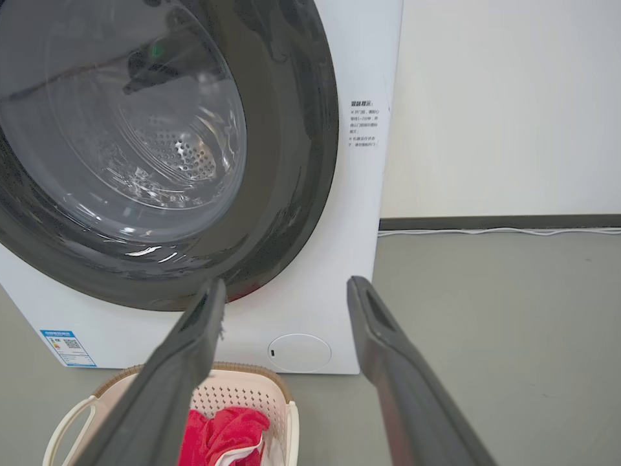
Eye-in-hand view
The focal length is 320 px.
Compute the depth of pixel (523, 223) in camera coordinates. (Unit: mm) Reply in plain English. Measured from the camera, pixel (523, 223) is 940 mm away.
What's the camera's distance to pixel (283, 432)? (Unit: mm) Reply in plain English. The distance from the camera to pixel (283, 432) is 433 mm.
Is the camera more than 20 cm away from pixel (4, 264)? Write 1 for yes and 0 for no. 1
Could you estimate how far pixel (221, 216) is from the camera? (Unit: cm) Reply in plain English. Measured from the camera, pixel (221, 216) is 37.4 cm away.
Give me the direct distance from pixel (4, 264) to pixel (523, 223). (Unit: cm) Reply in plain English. Pixel (4, 264) and pixel (523, 223) sit about 118.6 cm from each other.
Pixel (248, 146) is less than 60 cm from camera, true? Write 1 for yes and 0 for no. 1
